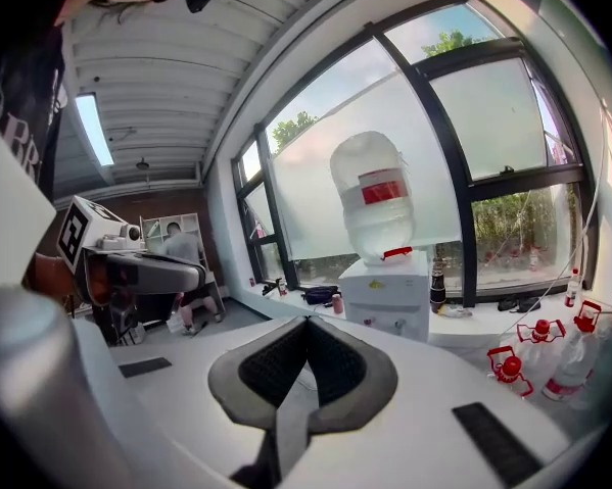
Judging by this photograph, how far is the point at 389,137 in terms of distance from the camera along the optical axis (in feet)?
2.848

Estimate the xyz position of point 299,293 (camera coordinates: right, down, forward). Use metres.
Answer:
(-0.070, 0.556, 1.708)

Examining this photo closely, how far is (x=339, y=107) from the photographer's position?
3.430 ft

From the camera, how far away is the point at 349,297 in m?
0.552

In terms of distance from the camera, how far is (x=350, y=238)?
1.915ft

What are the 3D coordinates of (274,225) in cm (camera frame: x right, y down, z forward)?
(-38.9, -23.9, 187.3)

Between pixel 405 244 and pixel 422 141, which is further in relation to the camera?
pixel 422 141

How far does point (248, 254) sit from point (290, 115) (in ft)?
6.942

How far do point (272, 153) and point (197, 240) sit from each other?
5.696ft

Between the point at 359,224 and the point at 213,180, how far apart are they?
2994 mm

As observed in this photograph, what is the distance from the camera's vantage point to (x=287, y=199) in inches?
68.33

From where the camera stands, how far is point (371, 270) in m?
0.526

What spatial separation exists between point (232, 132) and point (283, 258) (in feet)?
6.273

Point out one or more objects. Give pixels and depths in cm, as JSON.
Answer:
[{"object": "dispenser", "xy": [390, 296], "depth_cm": 45.0}]

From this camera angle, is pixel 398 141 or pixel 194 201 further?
pixel 194 201

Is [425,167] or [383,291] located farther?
[425,167]

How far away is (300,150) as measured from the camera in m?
1.450

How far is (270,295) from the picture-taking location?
1801 millimetres
